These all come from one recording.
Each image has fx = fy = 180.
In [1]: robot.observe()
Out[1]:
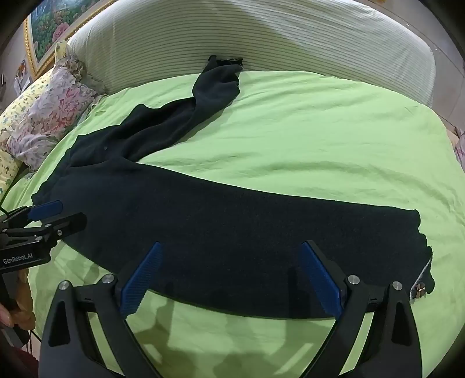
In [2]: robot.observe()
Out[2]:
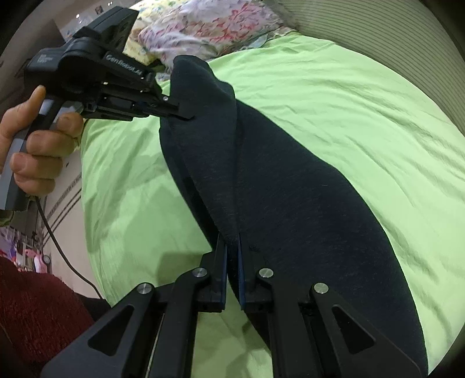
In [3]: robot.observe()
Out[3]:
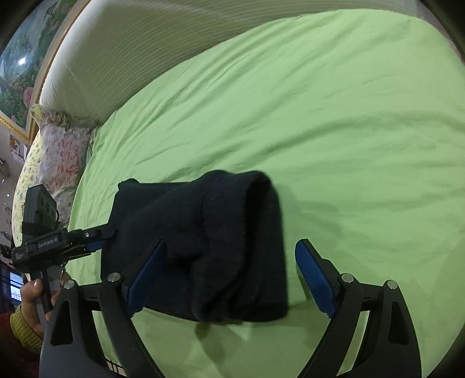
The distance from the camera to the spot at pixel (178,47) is 298 mm.
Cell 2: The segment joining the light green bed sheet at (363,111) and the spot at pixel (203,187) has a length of 251 mm.
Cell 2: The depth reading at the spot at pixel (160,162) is 239 mm.
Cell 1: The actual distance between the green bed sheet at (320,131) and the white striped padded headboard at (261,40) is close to 316 mm.
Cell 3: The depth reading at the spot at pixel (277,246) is 149 mm.
